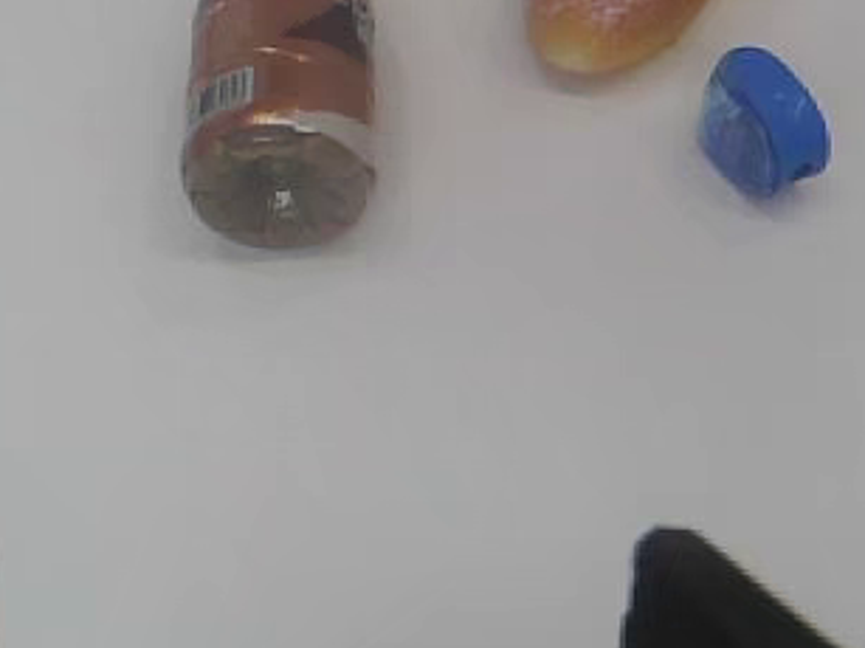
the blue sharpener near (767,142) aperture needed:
4 cm.
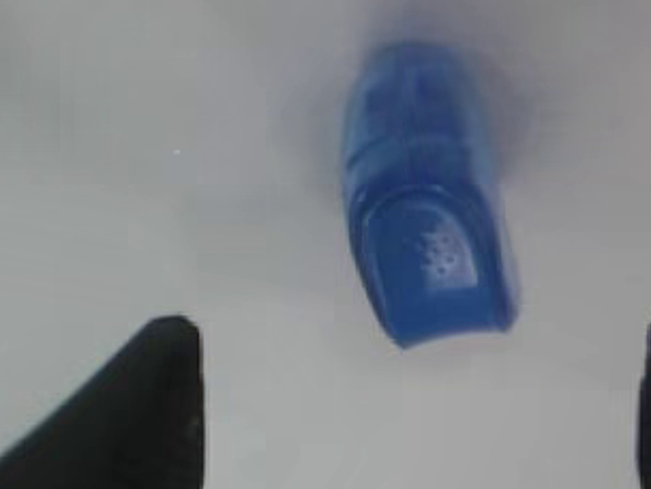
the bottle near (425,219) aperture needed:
2 cm.
